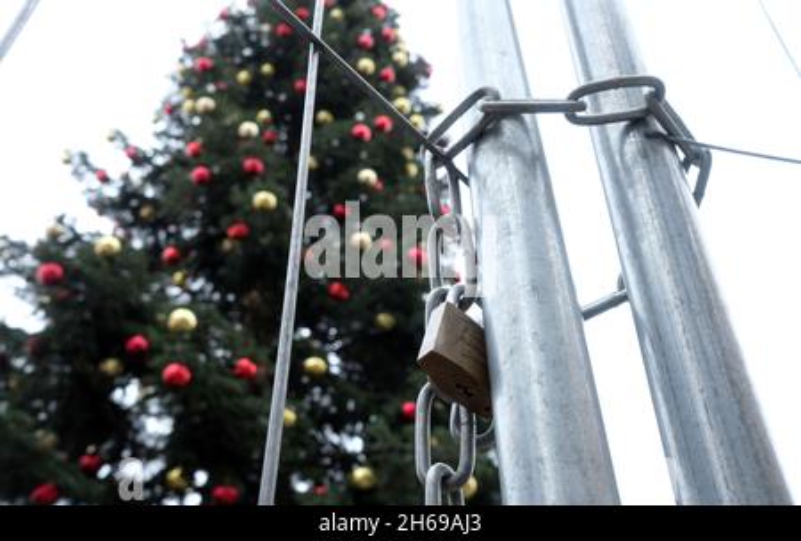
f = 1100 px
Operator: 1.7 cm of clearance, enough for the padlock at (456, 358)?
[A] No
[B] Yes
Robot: A
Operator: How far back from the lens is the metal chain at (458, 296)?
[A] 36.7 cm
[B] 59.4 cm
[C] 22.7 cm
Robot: B
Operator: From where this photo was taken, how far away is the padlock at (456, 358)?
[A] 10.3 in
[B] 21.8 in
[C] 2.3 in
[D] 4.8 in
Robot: B
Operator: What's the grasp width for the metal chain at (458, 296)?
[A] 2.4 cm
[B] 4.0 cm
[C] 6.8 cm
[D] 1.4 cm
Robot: A
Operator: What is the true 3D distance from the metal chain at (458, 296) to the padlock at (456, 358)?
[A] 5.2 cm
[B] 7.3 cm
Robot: A
